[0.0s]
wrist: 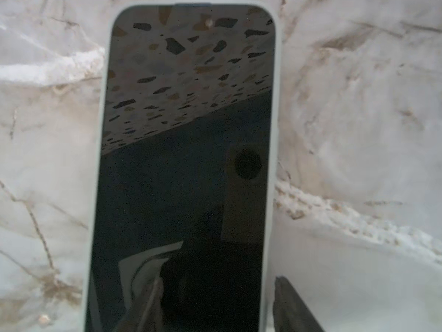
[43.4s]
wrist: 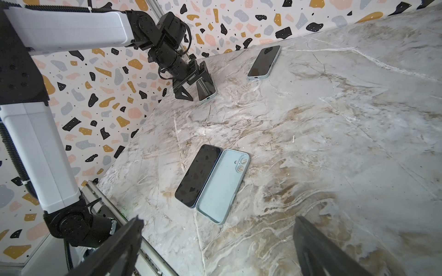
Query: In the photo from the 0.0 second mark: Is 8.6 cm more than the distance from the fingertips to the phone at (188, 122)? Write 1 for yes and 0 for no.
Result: 1
